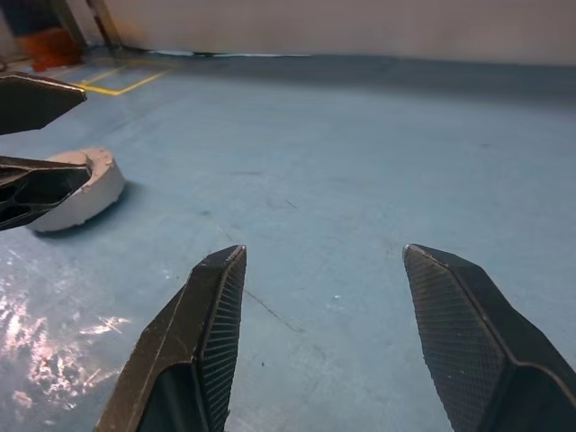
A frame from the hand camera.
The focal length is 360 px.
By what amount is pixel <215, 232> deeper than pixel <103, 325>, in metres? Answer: That's about 0.05m.
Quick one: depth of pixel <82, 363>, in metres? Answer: 0.20m.
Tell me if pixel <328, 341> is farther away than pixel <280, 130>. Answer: No.
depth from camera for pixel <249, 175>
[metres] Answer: Approximately 0.32m.
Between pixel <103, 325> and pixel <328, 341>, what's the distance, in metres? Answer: roughly 0.14m
